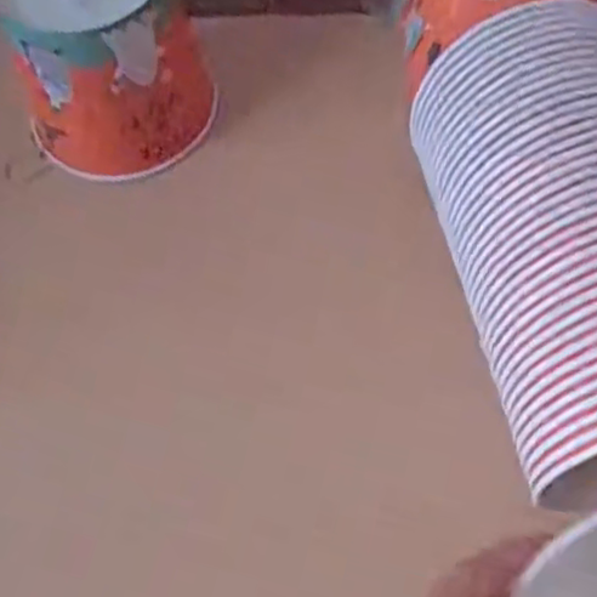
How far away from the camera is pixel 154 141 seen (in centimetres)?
65.1

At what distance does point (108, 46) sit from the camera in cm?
59.6

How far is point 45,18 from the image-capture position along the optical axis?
60.0 cm

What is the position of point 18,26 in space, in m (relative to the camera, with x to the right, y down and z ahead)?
(-0.205, -0.196, 0.602)

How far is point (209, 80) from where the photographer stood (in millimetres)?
678

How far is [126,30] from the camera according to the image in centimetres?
59.9

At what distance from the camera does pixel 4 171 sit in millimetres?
672

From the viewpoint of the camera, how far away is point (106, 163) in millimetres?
635

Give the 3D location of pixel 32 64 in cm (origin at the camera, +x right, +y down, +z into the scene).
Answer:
(-19.7, -16.9, 60.4)

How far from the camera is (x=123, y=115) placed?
0.63 meters

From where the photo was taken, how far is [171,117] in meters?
0.66
